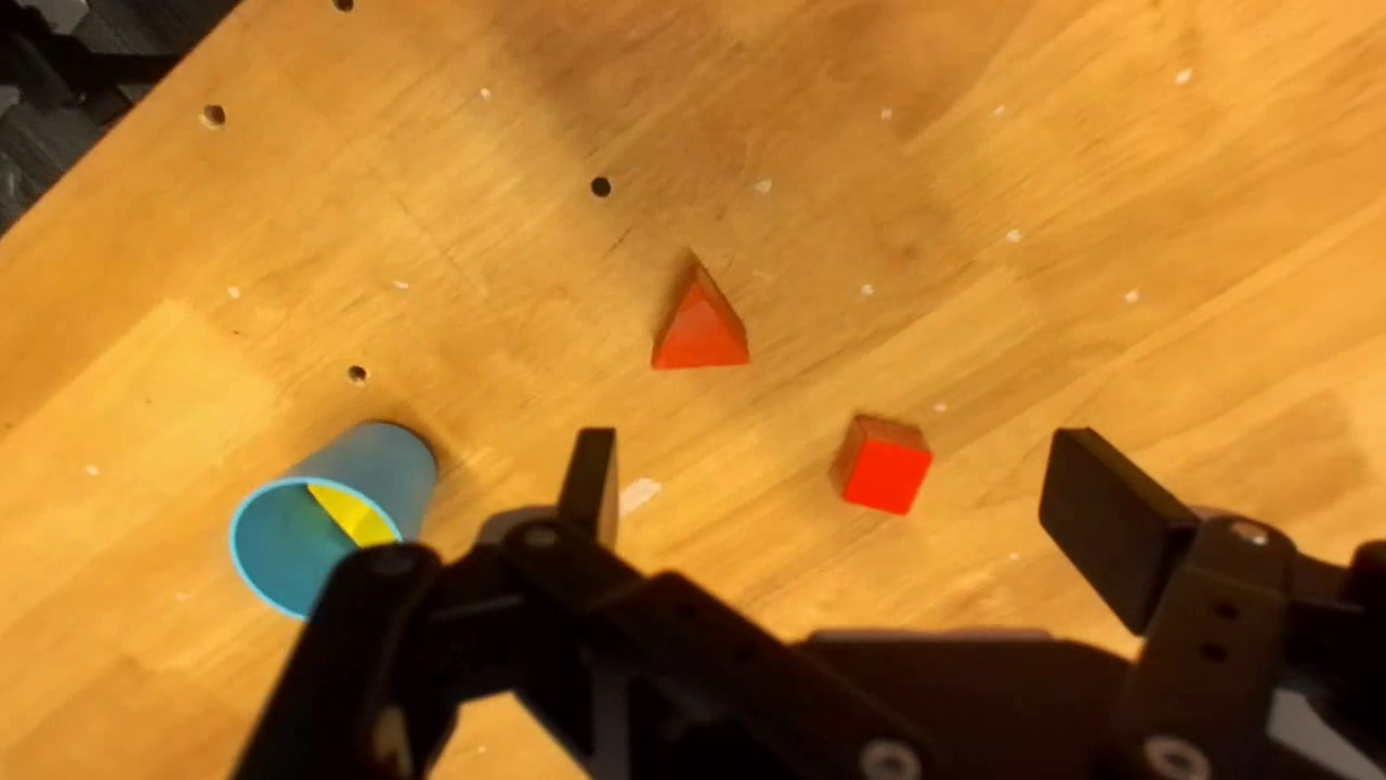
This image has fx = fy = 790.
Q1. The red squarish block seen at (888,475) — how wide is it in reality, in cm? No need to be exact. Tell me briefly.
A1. The red squarish block seen at (888,475) measures 5 centimetres across.

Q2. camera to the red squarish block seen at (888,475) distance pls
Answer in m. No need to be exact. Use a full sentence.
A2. Relative to the camera, the red squarish block seen at (888,475) sits at a depth of 0.42 metres.

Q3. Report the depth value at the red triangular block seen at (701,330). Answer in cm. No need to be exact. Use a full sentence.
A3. The camera sees the red triangular block seen at (701,330) at a depth of 38 centimetres.

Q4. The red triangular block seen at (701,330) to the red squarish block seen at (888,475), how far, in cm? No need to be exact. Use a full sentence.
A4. Taking depth into account, the red triangular block seen at (701,330) and the red squarish block seen at (888,475) are 13 centimetres apart.

